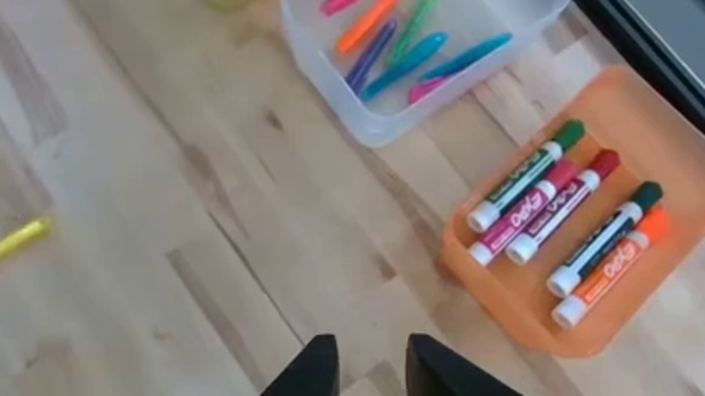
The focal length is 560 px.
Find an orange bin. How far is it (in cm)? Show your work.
Pixel: (636, 126)
Endpoints: (494, 317), (680, 114)
Size in pixels = √((680 - 494)² + (317 - 114)²) = 275 px
Physical size ≈ 19.3 cm
Distance = focal length × physical size / size in pixels = 560 × 19.3 / 275 = 39.3 cm
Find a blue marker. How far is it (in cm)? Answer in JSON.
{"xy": [428, 45], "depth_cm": 45.1}
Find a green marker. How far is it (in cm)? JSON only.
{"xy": [425, 4], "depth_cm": 46.4}
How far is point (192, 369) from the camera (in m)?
0.389
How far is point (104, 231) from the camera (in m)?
0.408
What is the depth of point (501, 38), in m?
0.457
